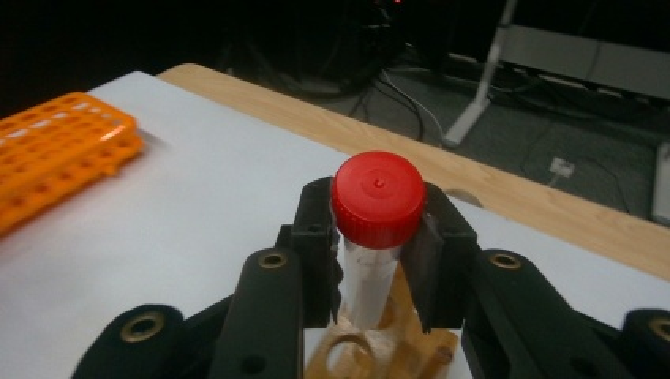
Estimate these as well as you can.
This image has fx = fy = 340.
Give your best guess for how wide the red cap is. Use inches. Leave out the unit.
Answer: 0.8
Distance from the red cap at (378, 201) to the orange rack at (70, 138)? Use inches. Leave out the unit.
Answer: 15.9
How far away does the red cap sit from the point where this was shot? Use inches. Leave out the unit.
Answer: 3.2
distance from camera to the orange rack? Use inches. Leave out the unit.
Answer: 14.1
